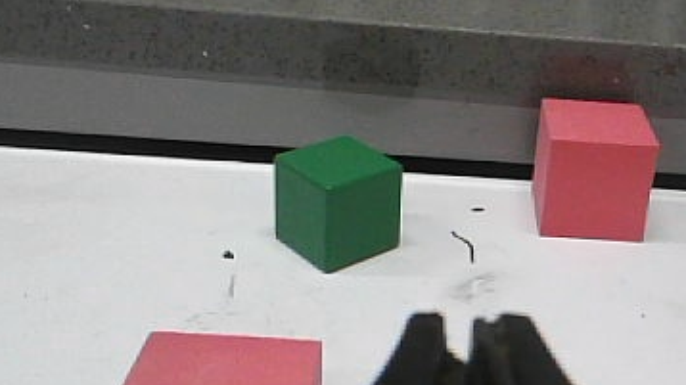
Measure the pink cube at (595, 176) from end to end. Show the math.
Actual size: about 7.9 cm
Edges: (591, 236), (601, 103)
Apparent size = sqrt((601 - 591)^2 + (236 - 103)^2) = 133 px
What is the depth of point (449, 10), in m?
0.582
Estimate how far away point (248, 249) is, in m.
0.489
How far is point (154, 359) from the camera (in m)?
0.300
